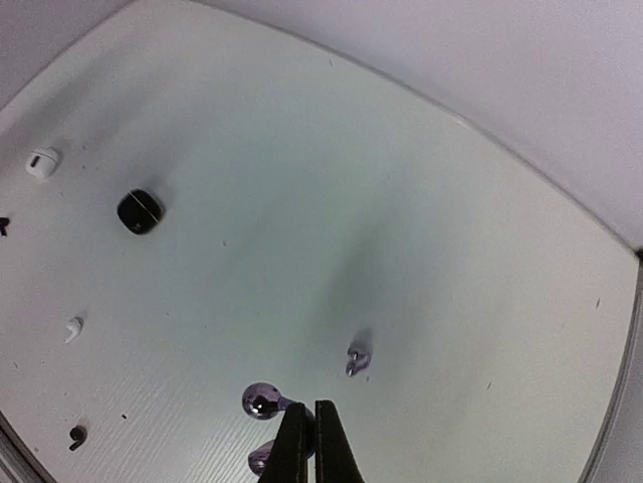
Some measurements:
i need the depth for the shiny purple-grey earbud located at [263, 401]
(in cm) 9.9 cm
Point [241, 287] from the shiny purple-grey earbud located at [263, 401], distance in cm? 26.3 cm
Depth estimate for point [325, 439], please. (in cm) 7.3 cm
Let me know the depth of point [150, 130]. (in cm) 42.6 cm
What's the depth to point [261, 254] in cm? 37.0 cm
Please tell me the depth of point [228, 226] as seen from the camera. (in cm) 38.0 cm
Quick one: depth of point [442, 268] in cm? 37.9 cm
What's the camera depth reading for point [218, 231] in cm? 37.7 cm
